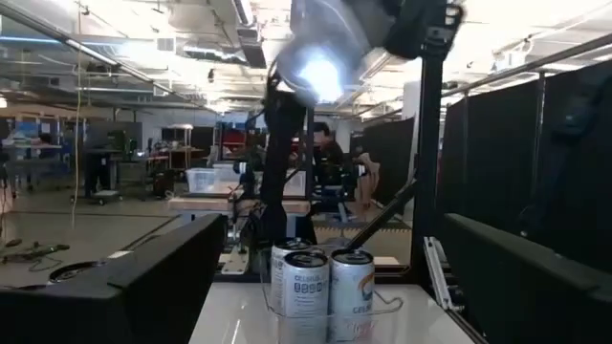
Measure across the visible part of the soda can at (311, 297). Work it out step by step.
Real size ≈ 5.1 cm
Endpoints: (284, 296), (327, 299)
Size in the image = √((327 − 284)² + (299 − 296)²) = 43 px
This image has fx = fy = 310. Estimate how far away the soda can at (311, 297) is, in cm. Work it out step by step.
Distance = focal length × real size / size in the image = 310 × 5.1 / 43 = 36.8 cm
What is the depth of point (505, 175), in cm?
276.7
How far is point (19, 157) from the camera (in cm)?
459.2
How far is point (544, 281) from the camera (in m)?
0.066
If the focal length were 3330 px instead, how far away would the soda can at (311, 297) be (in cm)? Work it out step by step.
Distance = focal length × real size / size in the image = 3330 × 5.1 / 43 = 395.0 cm
